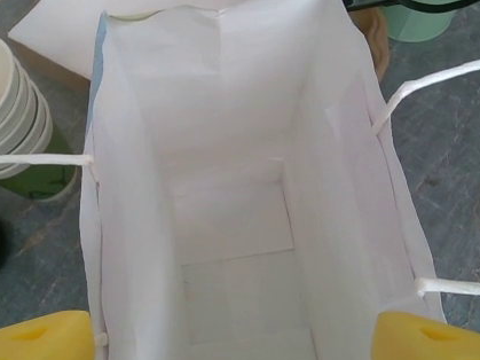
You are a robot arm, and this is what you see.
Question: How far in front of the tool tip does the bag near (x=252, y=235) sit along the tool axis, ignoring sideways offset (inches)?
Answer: Around 11.3 inches forward.

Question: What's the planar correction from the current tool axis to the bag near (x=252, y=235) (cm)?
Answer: It's 2.0 centimetres right and 17.5 centimetres down in the gripper's frame.

